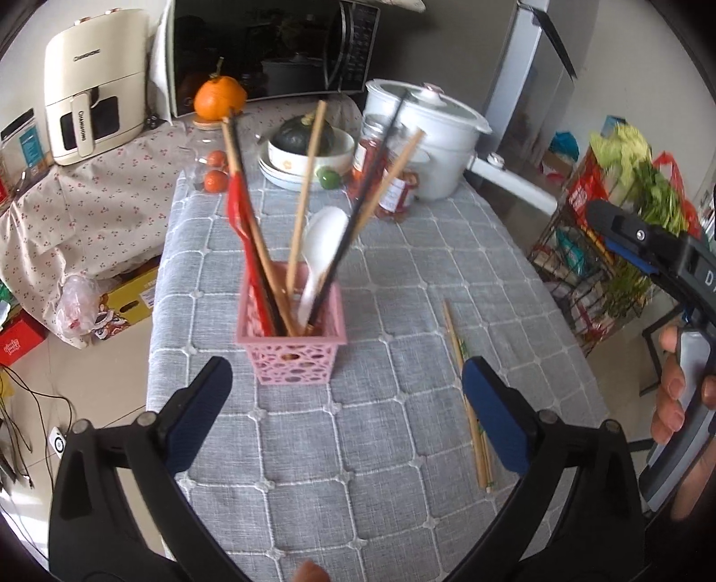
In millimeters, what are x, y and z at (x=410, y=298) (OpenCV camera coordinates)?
(81, 21, 341)

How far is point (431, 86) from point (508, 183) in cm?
23.0

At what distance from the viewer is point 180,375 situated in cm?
23.0

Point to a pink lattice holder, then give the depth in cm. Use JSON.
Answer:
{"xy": [293, 343], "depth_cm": 17.7}

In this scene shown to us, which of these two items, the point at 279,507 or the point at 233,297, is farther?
the point at 233,297

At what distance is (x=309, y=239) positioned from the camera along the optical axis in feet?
0.682

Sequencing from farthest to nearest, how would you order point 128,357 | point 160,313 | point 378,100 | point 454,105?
point 128,357
point 454,105
point 378,100
point 160,313

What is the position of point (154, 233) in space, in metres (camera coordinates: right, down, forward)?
(-0.412, -0.104, 0.480)

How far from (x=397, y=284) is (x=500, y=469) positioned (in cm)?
26.4

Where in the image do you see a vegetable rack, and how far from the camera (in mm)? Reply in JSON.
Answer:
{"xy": [573, 267], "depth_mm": 431}

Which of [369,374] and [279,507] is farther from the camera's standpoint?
[369,374]

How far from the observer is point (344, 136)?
445 mm

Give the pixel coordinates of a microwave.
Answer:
(268,49)

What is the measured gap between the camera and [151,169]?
41.7 centimetres

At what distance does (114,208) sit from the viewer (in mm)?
392

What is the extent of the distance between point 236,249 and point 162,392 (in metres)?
0.203

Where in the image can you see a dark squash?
[308, 147]

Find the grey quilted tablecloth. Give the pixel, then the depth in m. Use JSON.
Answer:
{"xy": [380, 438], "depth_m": 0.228}

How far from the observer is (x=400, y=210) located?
0.410 meters

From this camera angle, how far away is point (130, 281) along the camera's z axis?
47.6cm

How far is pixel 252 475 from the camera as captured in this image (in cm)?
18.7

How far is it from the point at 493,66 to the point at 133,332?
1.091 metres

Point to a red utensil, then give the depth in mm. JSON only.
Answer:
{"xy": [239, 215], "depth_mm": 178}
